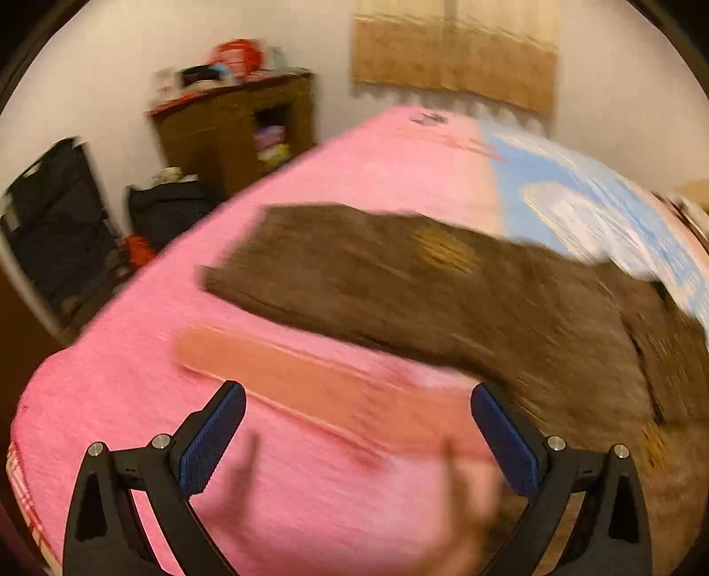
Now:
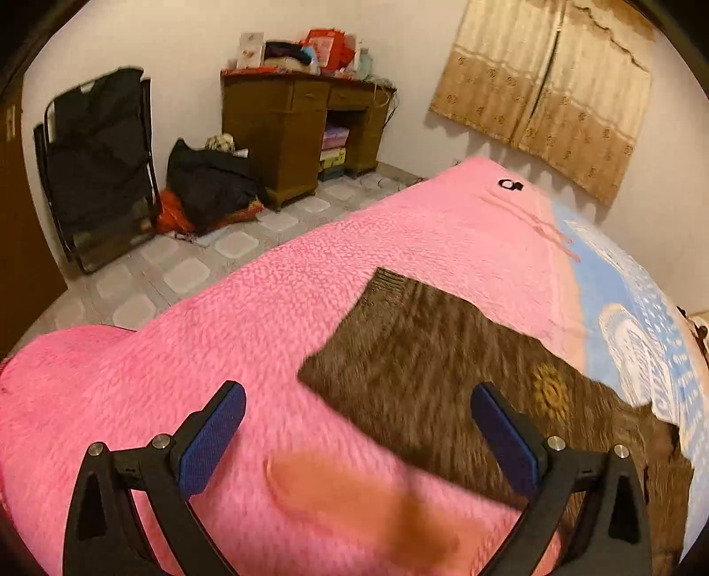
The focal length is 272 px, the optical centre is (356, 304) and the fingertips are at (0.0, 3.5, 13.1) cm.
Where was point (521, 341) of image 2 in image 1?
[398, 219]
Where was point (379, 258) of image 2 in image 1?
[267, 200]
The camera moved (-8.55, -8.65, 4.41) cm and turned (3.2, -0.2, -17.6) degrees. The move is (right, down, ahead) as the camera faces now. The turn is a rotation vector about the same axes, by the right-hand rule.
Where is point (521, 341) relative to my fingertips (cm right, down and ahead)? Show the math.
Same point in image 1: (398, 219)
Lens distortion: too large to triangulate
Depth by eye ≈ 21.0 cm
Right of the camera ≈ 14.7 cm
Down from the camera ≈ 3.4 cm
From the fingertips = (right, down, depth) - fingertips = (14.7, 3.4, 21.0) - (0.0, 3.5, 13.1) = (14.7, -0.1, 7.9) cm
Between the fingers? no
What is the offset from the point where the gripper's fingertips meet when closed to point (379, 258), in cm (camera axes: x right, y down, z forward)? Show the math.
Same point in image 1: (267, 200)
Lens distortion: too large to triangulate
Depth by eye ≈ 25.5 cm
Right of the camera = (x - centre x) * depth / focal length = (379 - 356) * 25.5 / 272 = 2.2 cm
Down from the camera = (y - centre y) * depth / focal length = (258 - 304) * 25.5 / 272 = -4.3 cm
From the fingertips = (right, down, depth) - fingertips = (2.2, -4.3, 25.5) - (0.0, 3.5, 13.1) = (2.2, -7.8, 12.4) cm
Between the fingers? no
